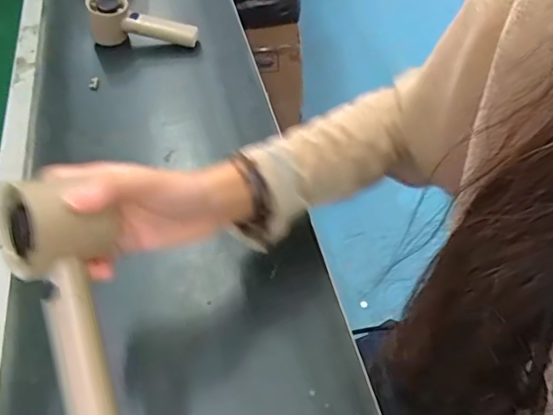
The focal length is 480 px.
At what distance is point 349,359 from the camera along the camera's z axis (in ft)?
1.36

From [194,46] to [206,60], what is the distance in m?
0.05

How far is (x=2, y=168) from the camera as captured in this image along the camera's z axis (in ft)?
1.81

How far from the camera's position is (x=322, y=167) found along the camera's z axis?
40.7 centimetres

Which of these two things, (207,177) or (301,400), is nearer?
(207,177)

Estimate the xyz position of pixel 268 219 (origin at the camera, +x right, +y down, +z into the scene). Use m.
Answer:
(-0.008, 0.009, 0.388)

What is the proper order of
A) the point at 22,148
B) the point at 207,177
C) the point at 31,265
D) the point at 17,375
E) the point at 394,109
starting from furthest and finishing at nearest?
the point at 22,148
the point at 394,109
the point at 17,375
the point at 207,177
the point at 31,265

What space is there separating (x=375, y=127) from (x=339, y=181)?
0.06 m

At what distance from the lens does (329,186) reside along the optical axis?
1.388 ft

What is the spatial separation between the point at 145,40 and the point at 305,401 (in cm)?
51.0

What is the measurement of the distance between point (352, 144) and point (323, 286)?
5.05 inches

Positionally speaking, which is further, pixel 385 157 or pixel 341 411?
pixel 385 157

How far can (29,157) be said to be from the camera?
0.53m

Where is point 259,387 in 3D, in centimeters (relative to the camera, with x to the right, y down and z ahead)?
(-1.6, 15.0, 41.6)

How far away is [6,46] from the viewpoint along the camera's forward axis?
0.77m

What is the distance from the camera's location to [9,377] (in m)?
0.38

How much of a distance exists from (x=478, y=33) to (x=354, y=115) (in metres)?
0.16

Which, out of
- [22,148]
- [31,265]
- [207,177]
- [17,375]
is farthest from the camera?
[22,148]

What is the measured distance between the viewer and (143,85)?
615 millimetres

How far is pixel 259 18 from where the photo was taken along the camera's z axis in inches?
41.03

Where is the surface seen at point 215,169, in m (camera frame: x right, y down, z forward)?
(-0.046, -0.029, 0.353)

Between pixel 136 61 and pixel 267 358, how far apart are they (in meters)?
0.45
